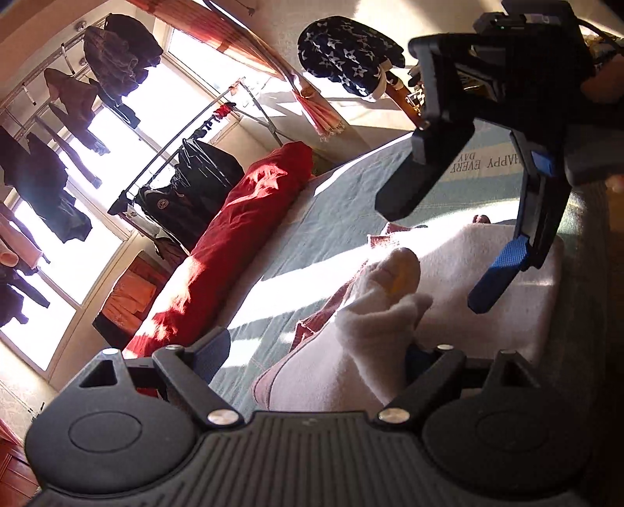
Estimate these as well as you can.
Which has the larger distance to the camera, pixel <195, 197> or pixel <163, 251>? Answer: Pixel <195, 197>.
What distance is pixel <140, 167> from the camera at, in meters? Answer: 2.23m.
What's the range from the camera to pixel <263, 343>, in meters? Answer: 0.49m.
